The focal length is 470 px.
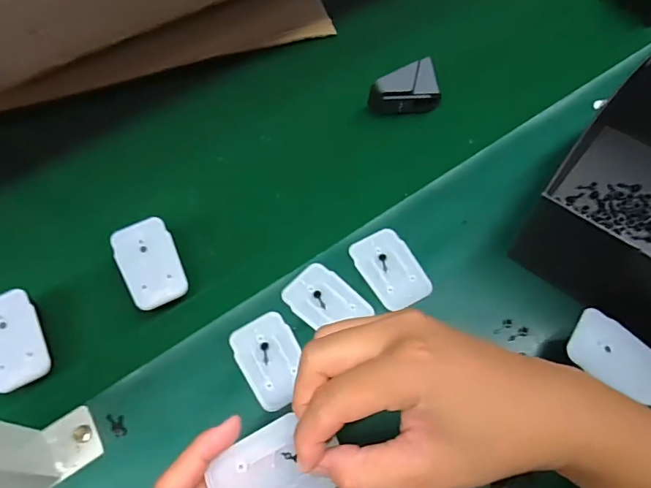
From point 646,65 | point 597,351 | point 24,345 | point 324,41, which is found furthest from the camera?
point 324,41

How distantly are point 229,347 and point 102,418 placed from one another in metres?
0.100

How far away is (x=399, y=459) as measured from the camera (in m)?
0.214

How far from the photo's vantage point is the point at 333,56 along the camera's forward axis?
52.3cm

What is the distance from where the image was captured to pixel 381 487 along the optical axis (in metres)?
0.214

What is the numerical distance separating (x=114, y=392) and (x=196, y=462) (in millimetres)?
149

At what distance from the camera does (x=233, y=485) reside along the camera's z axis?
0.238 m

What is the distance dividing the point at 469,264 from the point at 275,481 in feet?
0.736

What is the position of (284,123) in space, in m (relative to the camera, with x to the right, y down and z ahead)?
(-0.042, -0.121, 0.473)

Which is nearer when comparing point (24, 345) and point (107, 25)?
point (24, 345)

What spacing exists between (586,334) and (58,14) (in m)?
0.625

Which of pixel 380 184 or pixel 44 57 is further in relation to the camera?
pixel 44 57

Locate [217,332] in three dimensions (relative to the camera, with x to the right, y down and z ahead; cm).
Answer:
(-8.3, 6.8, 36.3)

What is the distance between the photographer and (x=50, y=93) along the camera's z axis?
504 mm

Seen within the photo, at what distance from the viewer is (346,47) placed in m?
0.529

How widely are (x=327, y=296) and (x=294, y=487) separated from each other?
0.502 feet

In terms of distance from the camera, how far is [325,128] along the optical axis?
0.468 metres

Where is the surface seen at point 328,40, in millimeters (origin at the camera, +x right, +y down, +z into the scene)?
(3, -233, 537)

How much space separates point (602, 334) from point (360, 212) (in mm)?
211

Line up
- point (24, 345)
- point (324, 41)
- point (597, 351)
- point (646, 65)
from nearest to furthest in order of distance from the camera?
point (597, 351) < point (24, 345) < point (646, 65) < point (324, 41)

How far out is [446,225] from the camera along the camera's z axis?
39.8cm

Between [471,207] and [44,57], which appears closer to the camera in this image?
[471,207]

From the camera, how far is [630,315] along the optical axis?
13.36 inches
